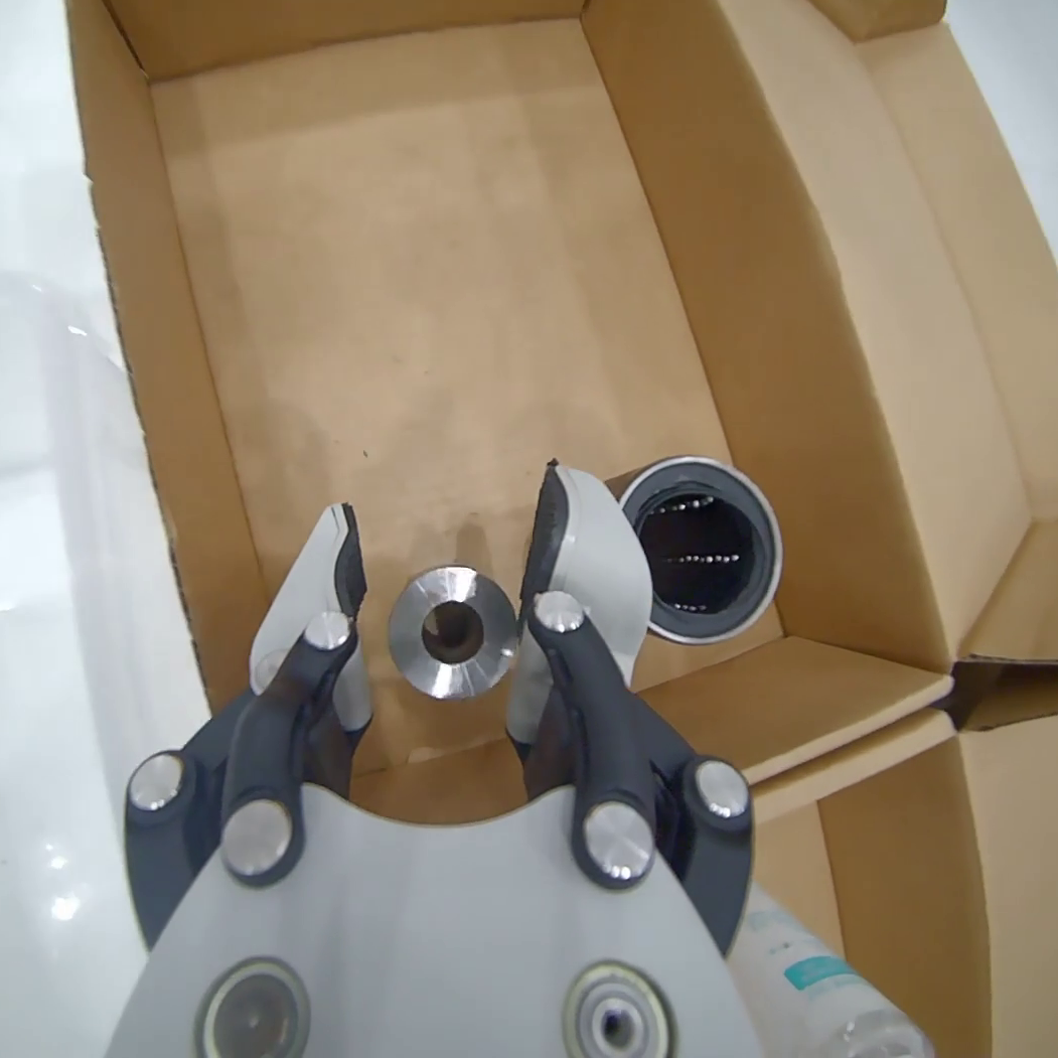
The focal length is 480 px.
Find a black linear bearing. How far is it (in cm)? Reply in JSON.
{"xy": [704, 558], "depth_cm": 14.6}
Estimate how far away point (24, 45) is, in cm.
19.8
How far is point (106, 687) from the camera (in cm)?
18.1
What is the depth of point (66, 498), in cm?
18.4
